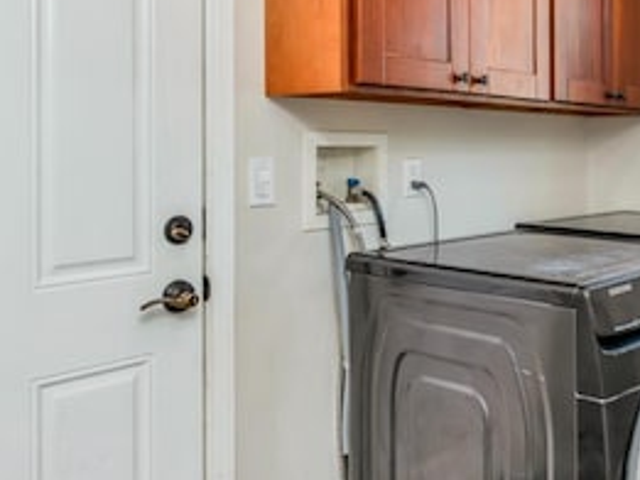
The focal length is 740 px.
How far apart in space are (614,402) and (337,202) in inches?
35.3

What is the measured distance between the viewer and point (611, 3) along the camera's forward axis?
226 cm

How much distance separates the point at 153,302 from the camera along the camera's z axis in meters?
1.71

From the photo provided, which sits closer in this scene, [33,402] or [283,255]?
[33,402]

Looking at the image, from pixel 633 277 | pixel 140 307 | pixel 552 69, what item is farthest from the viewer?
pixel 552 69

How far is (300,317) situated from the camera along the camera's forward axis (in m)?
1.94

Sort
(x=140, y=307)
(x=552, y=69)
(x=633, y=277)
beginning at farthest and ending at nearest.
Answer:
(x=552, y=69), (x=140, y=307), (x=633, y=277)

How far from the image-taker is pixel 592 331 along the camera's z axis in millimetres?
1326

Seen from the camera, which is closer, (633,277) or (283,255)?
(633,277)

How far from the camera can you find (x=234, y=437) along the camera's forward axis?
1.86 meters

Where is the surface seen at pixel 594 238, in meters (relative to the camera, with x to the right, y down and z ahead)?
(0.83, 0.01, 2.15)

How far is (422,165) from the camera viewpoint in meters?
2.19

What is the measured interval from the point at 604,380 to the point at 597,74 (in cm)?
127

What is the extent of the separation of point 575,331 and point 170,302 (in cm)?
85

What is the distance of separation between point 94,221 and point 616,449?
3.60 ft

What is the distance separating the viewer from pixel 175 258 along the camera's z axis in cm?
173

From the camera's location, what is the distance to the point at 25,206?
5.03ft

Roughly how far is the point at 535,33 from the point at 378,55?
654 millimetres

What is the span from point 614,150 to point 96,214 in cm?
196

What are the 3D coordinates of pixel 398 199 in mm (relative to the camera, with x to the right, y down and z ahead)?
(228, -116, 2135)

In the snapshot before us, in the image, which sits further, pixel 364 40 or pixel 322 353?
pixel 322 353

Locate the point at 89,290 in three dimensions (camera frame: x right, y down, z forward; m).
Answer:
(-0.43, 0.09, 1.63)

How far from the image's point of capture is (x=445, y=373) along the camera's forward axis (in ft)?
5.32
